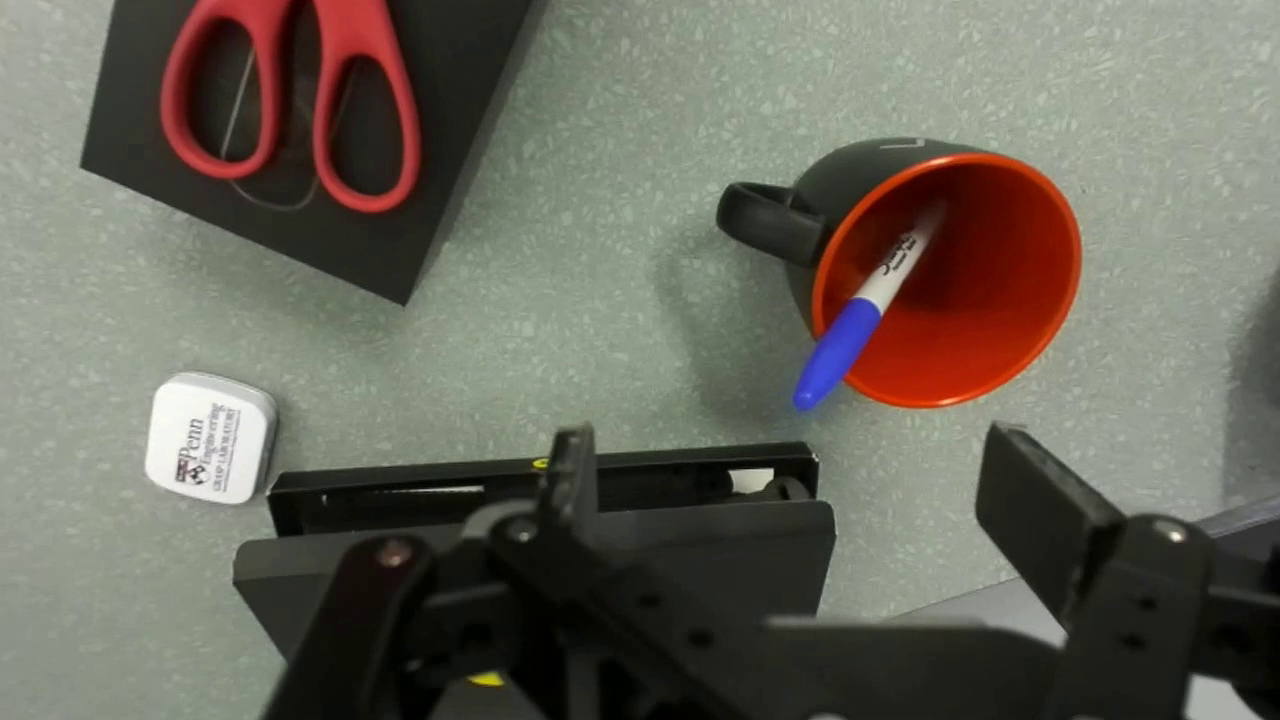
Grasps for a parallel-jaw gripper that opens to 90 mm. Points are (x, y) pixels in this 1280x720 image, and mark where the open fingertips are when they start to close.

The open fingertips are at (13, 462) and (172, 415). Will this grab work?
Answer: No

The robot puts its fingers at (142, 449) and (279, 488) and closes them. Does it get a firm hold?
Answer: No

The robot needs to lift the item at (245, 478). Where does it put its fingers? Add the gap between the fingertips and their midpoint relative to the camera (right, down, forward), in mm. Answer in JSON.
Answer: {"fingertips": [[199, 506], [215, 348]], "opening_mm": 87, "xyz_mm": [-201, 32, 338]}

